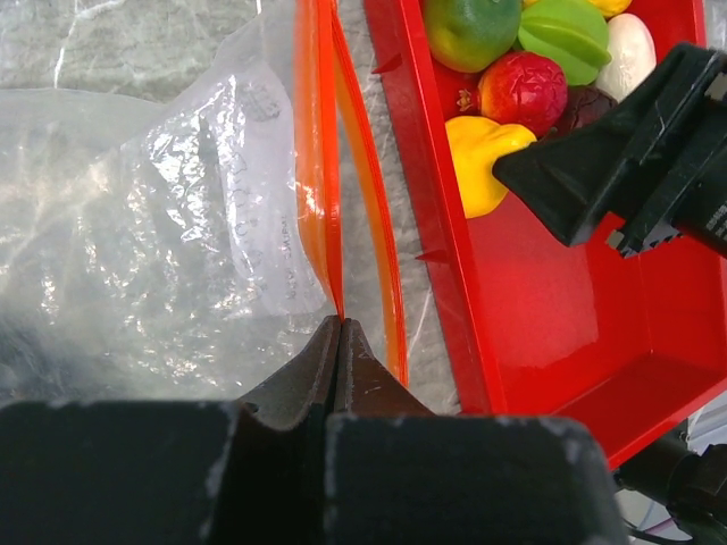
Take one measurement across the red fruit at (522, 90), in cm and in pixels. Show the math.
Real size ≈ 6.6 cm
Endpoints: (483, 76), (565, 106)
Size in pixels = √((565 − 483)² + (106 − 76)²) = 87 px
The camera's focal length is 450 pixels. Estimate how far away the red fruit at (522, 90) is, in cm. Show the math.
Depth = focal length × real size ÷ size in pixels = 450 × 6.6 ÷ 87 = 34.1 cm
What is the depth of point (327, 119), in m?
0.13
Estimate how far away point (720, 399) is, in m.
0.57
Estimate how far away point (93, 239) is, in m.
0.28
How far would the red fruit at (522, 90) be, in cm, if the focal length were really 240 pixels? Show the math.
Depth = focal length × real size ÷ size in pixels = 240 × 6.6 ÷ 87 = 18.2 cm
